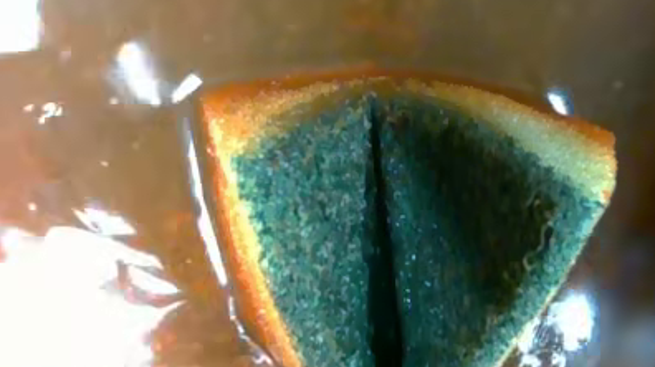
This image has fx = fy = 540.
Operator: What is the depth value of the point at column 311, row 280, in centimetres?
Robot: 6.8
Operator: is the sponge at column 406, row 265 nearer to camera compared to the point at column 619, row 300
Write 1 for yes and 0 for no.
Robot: 1
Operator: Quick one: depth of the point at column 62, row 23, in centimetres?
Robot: 7.8
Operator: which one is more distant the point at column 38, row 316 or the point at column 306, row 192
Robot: point at column 38, row 316
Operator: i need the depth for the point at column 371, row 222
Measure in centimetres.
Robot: 7.2
